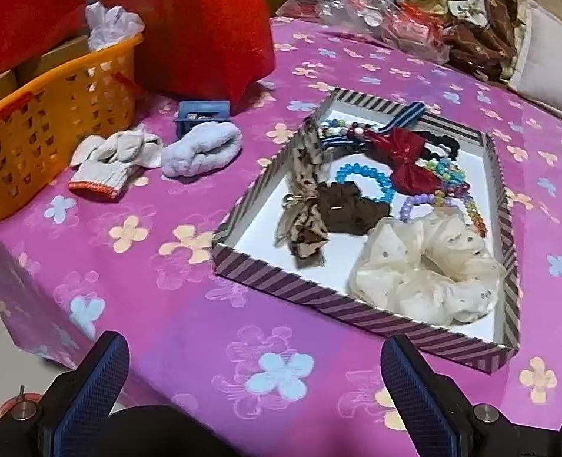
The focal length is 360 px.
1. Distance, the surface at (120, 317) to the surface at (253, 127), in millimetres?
Close to 291mm.
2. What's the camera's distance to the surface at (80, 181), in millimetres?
The surface at (80, 181) sits about 316mm away.
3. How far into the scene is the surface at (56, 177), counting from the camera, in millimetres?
Roughly 351mm from the viewpoint.
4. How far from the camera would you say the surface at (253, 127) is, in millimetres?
It's 442mm away.
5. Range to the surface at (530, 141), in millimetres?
Roughly 517mm.
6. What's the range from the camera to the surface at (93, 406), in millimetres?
Close to 78mm.
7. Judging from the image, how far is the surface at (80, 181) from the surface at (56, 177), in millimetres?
They're about 68mm apart.
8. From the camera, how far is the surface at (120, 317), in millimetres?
236mm.
